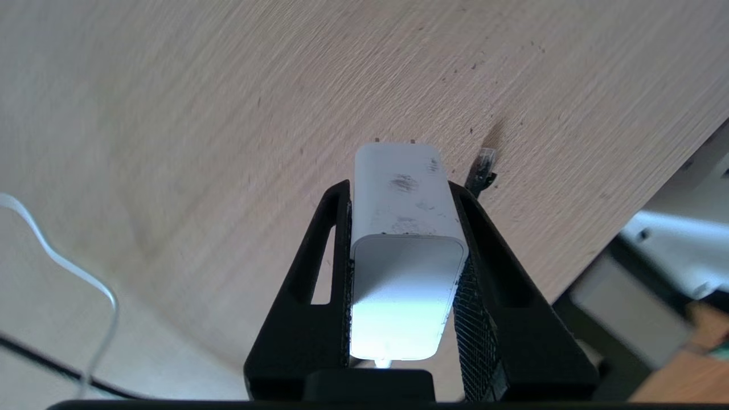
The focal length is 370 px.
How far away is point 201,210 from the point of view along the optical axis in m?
0.241

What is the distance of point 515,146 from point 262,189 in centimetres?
17.3

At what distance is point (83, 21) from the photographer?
0.708ft

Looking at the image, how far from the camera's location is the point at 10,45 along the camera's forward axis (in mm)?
214

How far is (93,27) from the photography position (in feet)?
0.712

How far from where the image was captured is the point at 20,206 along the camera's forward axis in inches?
9.00

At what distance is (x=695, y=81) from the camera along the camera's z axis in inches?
10.09

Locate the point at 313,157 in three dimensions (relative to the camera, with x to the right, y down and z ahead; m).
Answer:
(-0.034, -0.035, 0.243)

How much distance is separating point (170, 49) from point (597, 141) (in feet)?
0.943

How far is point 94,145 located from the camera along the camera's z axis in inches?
8.98

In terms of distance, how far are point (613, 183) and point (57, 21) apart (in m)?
0.374

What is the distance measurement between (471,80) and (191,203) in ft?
0.661

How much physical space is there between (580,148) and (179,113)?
0.879ft

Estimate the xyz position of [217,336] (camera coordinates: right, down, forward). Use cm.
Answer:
(-10.5, 9.0, 26.0)

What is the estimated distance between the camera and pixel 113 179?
232 mm

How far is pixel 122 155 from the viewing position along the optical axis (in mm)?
231

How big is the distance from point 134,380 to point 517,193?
0.302 metres

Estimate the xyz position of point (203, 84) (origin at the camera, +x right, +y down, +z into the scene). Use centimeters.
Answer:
(-10.2, -7.9, 22.9)
